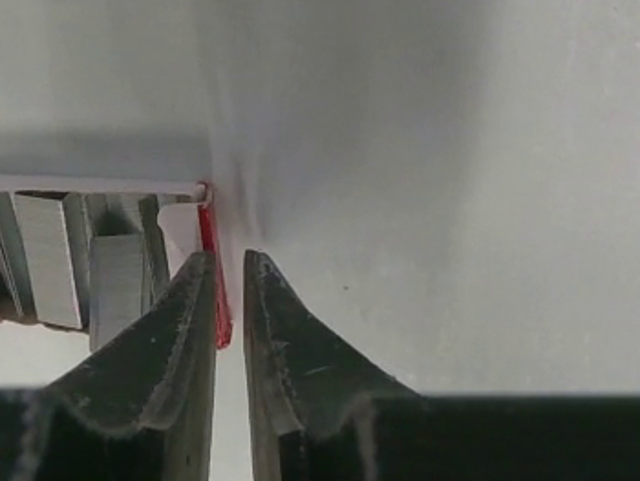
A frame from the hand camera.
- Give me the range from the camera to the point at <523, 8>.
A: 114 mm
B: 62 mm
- A: 114 mm
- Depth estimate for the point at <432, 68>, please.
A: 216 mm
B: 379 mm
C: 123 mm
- C: 123 mm
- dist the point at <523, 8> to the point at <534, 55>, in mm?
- 8 mm
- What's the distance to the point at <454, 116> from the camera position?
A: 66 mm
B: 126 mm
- B: 126 mm
